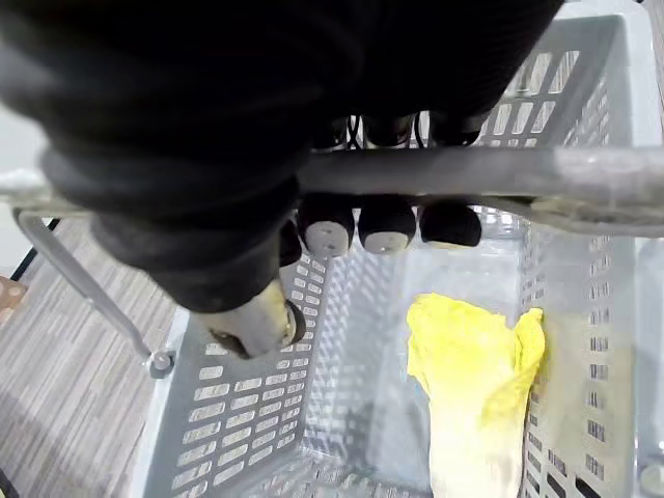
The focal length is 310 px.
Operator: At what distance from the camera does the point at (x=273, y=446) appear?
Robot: 12.6 inches
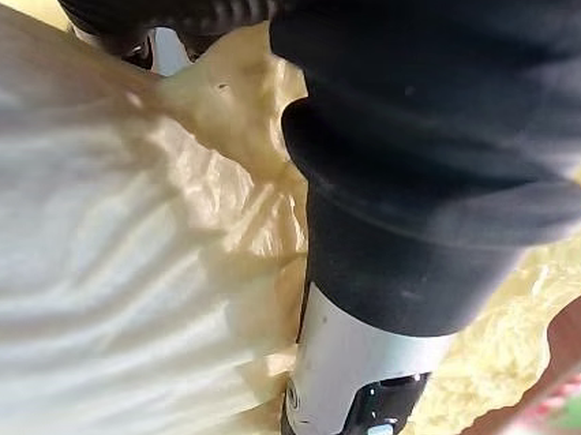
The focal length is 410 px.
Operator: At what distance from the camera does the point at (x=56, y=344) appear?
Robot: 3.9 inches
